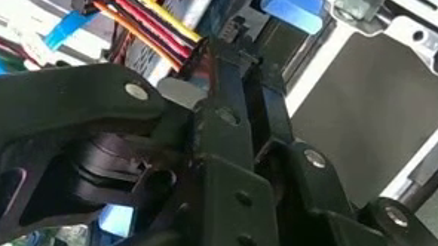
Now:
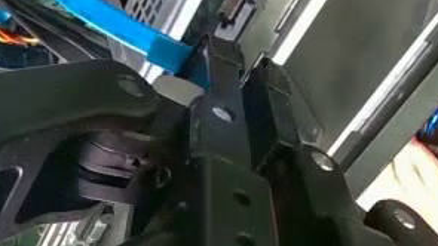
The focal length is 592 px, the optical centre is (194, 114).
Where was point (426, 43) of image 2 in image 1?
[410, 181]
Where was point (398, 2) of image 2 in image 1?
[396, 135]
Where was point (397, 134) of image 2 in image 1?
out of view
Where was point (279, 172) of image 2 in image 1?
on the gripper
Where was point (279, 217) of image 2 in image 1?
on the gripper
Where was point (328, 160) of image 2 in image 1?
on the gripper
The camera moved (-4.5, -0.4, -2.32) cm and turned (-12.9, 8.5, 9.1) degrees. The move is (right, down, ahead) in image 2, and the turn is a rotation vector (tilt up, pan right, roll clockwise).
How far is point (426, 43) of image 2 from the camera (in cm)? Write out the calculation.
Match in image 1: (410, 181)
Lens distortion: small
Corrected for the turn = (410, 181) rotated by (12.9, -8.5, -9.1) degrees = (313, 20)
Disparity in x = 313 - 426 = -113 px
Pixels from centre = 313 - 194 = 119 px
Depth = (focal length · move right - pixels from centre · move ahead) / disparity = (592 · (-4.5) - 119 · (-2.32)) / (-113) = (-2664 - (-276.08)) / (-113) = -2387.92 / (-113) = 21.1 cm
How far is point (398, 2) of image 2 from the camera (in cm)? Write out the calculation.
Match in image 1: (396, 135)
Lens distortion: small
Corrected for the turn = (396, 135) rotated by (12.9, -8.5, -9.1) degrees = (296, -23)
Disparity in x = 296 - 398 = -102 px
Pixels from centre = 296 - 194 = 102 px
Depth = (focal length · move right - pixels from centre · move ahead) / disparity = (592 · (-4.5) - 102 · (-2.32)) / (-102) = (-2664 - (-236.64)) / (-102) = -2427.36 / (-102) = 23.8 cm
